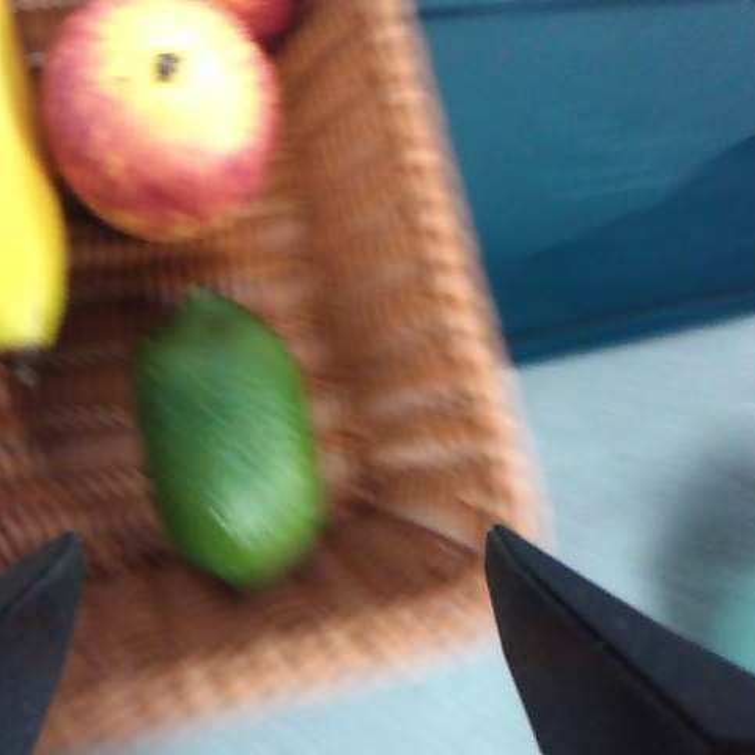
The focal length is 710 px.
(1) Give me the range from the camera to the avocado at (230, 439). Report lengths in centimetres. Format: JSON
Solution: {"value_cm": 19.9}
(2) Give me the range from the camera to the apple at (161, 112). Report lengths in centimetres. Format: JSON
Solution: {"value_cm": 19.8}
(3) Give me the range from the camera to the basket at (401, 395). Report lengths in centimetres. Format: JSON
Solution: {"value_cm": 23.9}
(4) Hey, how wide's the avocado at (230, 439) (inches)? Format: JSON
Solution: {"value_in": 2.0}
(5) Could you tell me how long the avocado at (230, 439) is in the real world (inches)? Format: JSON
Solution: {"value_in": 3.5}
